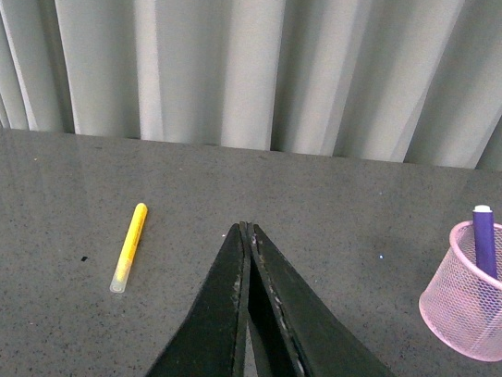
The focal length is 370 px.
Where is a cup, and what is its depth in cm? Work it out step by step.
Position in the image: (465, 303)
Endpoints: (460, 223), (460, 352)
Apparent size = 352 - 223 = 129 px
Actual size ≈ 11.9 cm
Depth = focal length * actual size / apparent size = 370 * 11.9 / 129 = 34.1 cm
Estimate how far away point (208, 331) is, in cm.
6.2
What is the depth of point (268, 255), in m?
0.083
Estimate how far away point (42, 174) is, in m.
0.569
